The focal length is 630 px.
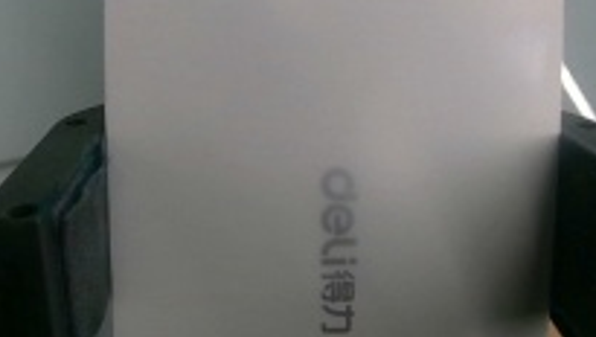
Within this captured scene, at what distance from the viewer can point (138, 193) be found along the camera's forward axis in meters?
0.09

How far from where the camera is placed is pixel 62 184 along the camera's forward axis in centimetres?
7.5

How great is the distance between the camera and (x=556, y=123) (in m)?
0.09

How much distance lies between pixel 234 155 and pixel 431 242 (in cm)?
3.0

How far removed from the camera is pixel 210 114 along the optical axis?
0.09 m

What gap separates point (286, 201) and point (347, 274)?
0.01 meters

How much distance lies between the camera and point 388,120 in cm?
8.8

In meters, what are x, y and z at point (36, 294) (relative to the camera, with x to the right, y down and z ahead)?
(-0.029, 0.014, 0.070)

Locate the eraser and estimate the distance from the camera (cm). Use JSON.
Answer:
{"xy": [327, 74], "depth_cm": 8.7}

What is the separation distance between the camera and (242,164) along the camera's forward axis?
0.290 feet

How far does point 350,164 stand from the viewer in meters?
0.09

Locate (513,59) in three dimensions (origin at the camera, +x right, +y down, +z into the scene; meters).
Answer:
(0.030, -0.015, 0.089)

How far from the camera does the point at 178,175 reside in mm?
88

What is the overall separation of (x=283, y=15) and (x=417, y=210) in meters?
0.03
